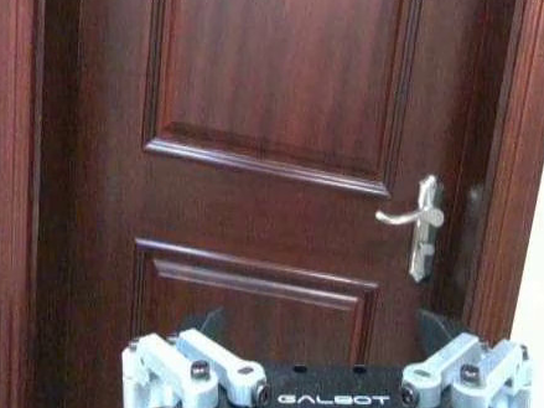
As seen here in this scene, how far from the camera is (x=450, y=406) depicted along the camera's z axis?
132mm

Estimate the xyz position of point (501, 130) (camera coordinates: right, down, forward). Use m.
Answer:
(0.355, -0.085, 0.597)

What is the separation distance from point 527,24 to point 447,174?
8.74 inches

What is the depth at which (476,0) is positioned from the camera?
661mm

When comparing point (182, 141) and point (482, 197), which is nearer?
point (482, 197)

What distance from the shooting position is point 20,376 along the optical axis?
693mm

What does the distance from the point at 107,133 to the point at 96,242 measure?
0.499ft

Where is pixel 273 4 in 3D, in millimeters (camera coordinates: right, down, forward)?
(3, -260, 691)

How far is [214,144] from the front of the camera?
0.732 metres

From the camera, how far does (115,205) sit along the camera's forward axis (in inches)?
29.59

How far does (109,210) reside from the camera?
0.753 m

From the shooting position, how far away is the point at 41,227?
671mm

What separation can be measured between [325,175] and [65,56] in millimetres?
455

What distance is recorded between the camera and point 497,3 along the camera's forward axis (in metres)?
0.629

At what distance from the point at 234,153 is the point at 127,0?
0.265 meters

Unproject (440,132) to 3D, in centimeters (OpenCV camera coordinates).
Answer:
(30.2, -9.7, 70.0)

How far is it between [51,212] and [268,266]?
0.368 m

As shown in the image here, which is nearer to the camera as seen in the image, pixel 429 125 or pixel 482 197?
pixel 482 197

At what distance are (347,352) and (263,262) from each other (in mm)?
208

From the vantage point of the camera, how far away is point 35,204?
65.5 centimetres

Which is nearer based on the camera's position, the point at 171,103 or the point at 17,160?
the point at 17,160
